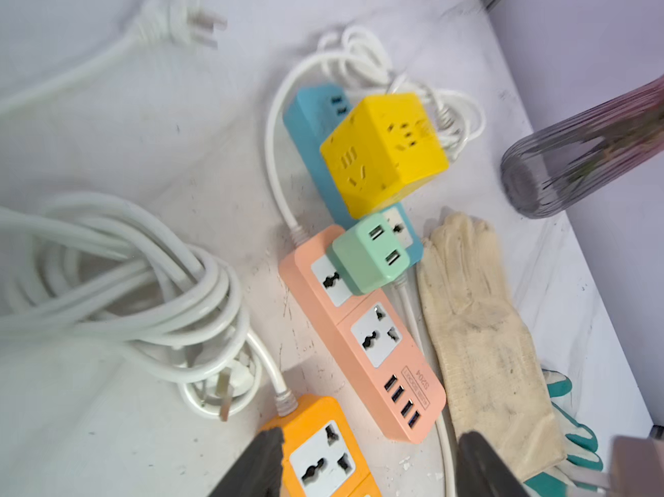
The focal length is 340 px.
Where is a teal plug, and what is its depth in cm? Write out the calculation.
Position in the image: (367, 254)
Opposite edges: (351, 228), (386, 284)
Size in the image = √((386 − 351)² + (284 − 228)²) = 66 px
Actual size ≈ 3.9 cm
Distance from the camera = focal length × actual size / size in the image = 340 × 3.9 / 66 = 20.1 cm
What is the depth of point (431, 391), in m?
0.27
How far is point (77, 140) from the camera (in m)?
0.20
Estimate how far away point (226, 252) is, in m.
0.23
